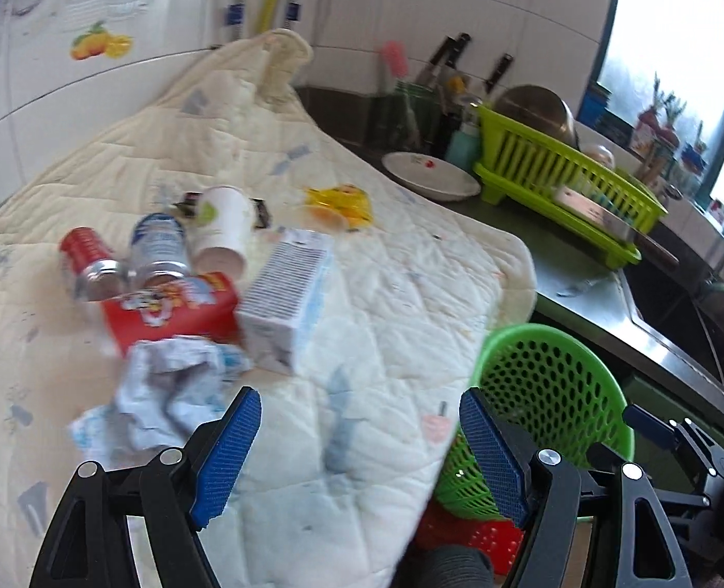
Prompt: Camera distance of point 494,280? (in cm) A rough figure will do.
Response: 38 centimeters.

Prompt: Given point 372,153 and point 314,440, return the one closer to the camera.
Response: Point 314,440.

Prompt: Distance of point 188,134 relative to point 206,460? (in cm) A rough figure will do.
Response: 44 centimeters.

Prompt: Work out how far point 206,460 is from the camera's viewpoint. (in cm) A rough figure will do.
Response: 7 centimeters.

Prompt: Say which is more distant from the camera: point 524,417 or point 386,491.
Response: Point 524,417.

